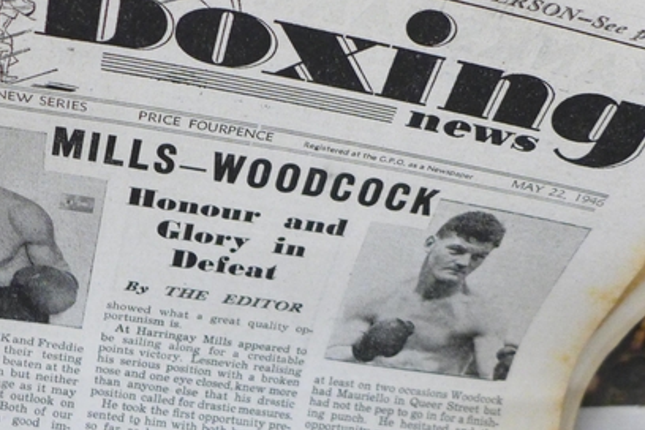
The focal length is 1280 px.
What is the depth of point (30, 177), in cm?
38.0
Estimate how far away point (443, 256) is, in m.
0.400
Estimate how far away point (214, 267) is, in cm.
40.1
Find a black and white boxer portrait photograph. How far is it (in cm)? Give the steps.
Pixel: (449, 293)
Edge pixels: (329, 343), (585, 233)
Size in the image = √((585 - 329)² + (343 - 233)²) = 279 px
Real size ≈ 8.9 cm
Distance from the camera = focal length · real size / size in the image = 1280 · 8.9 / 279 = 40.8 cm
